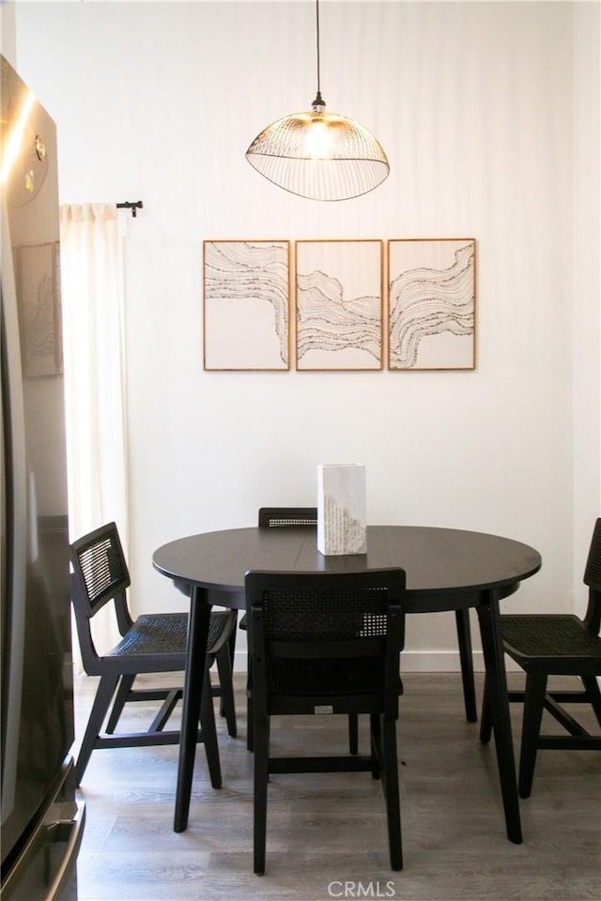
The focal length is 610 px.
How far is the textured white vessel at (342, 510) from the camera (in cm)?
205.3
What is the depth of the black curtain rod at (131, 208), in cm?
305.7
